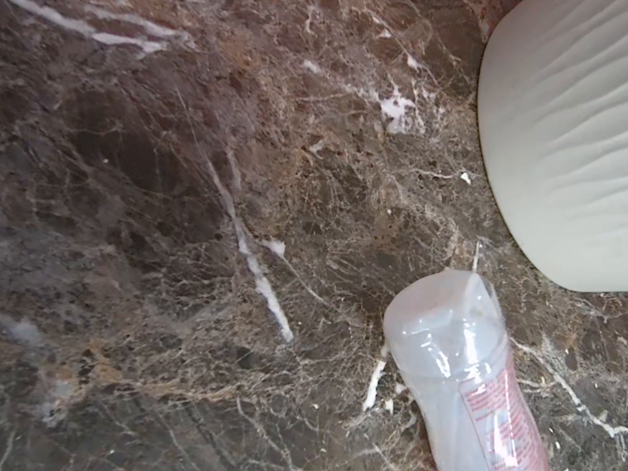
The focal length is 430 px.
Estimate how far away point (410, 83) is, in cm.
26.2
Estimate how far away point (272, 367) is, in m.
0.195
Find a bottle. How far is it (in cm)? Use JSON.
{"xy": [444, 325], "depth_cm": 18.0}
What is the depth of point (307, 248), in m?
0.212
